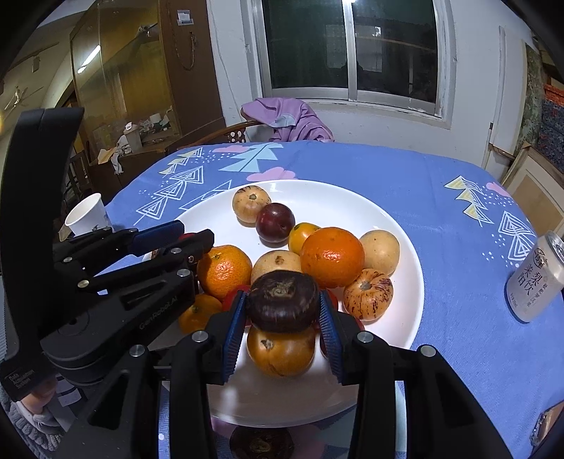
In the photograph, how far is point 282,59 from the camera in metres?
0.995

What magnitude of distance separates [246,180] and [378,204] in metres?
0.209

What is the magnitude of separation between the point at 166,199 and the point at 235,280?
0.270 meters

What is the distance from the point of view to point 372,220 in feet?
0.694

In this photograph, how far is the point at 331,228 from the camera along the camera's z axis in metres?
0.154

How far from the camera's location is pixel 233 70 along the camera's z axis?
0.979 meters

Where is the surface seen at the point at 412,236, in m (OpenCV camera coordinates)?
(0.151, -0.005, 0.222)

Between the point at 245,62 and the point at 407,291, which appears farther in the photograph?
the point at 245,62

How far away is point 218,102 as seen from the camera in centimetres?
111.9

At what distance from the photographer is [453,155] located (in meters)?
0.901

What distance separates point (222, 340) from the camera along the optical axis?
75mm

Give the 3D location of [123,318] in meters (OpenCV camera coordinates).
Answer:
(-0.064, 0.031, 0.065)

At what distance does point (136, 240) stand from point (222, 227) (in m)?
0.124

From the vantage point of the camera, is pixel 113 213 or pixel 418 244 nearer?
pixel 418 244

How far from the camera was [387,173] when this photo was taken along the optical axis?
322 mm

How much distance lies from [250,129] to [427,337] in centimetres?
136.5

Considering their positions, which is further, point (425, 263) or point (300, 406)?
point (425, 263)
